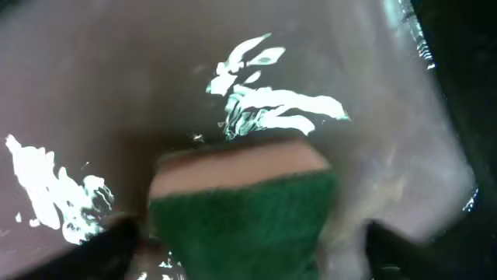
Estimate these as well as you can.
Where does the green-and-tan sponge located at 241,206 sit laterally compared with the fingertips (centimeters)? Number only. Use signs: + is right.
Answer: -0.1
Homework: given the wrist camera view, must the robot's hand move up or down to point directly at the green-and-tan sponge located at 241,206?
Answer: up
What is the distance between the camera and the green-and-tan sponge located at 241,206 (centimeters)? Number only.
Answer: 7.1
